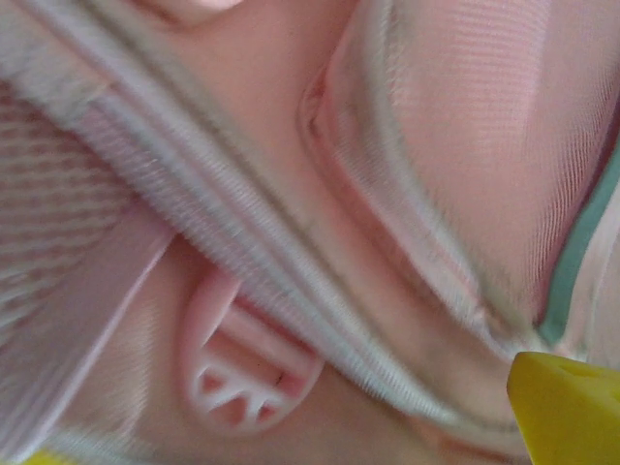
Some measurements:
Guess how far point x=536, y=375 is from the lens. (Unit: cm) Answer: 8.3 cm
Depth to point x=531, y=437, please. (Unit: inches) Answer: 3.4 in
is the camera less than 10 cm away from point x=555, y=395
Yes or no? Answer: yes
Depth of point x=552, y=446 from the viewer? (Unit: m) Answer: 0.078 m
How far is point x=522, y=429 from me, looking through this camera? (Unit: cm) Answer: 8.9 cm
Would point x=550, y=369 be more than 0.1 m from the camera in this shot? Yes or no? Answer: no
